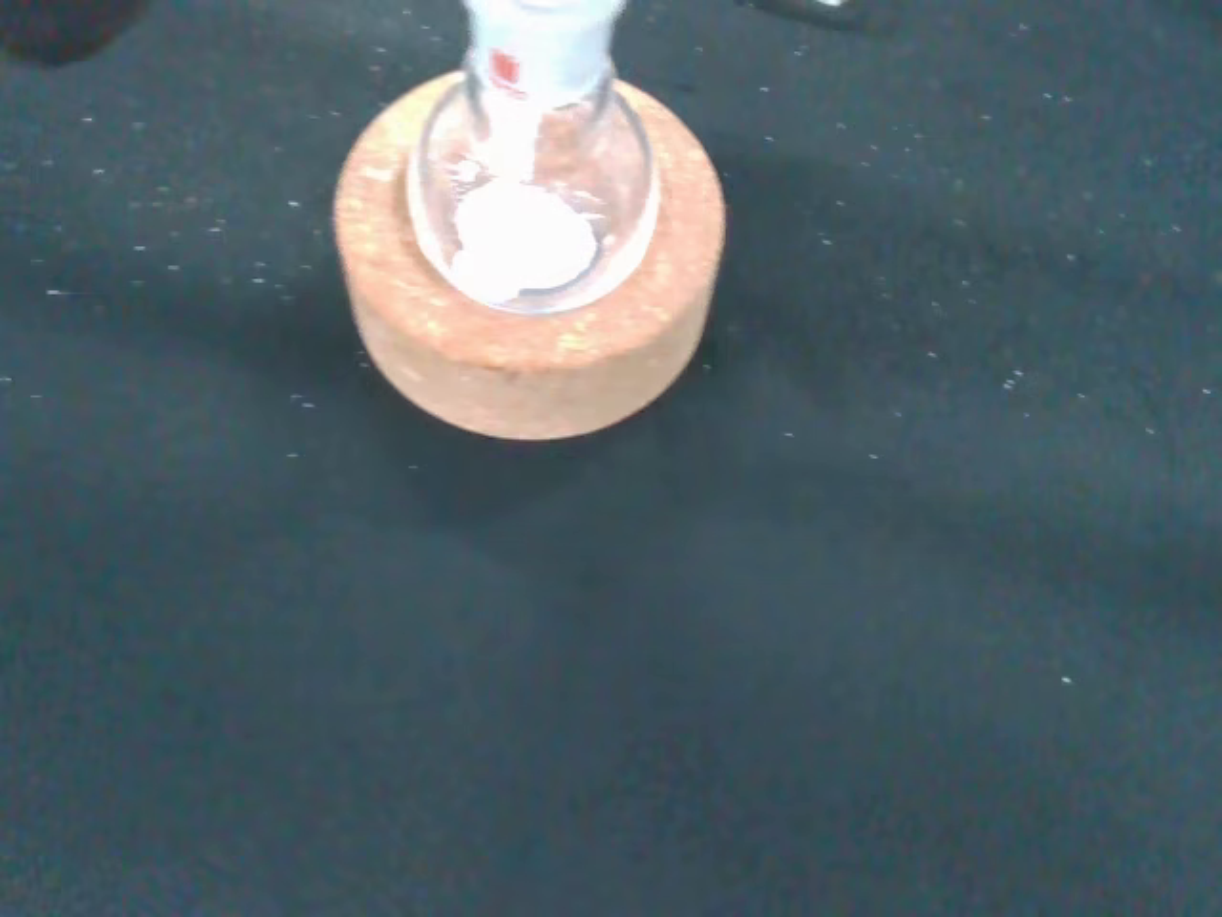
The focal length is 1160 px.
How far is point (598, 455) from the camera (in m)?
0.247
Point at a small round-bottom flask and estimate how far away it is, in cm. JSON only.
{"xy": [531, 176], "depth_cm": 21.4}
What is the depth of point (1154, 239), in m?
0.286
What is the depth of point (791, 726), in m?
0.225
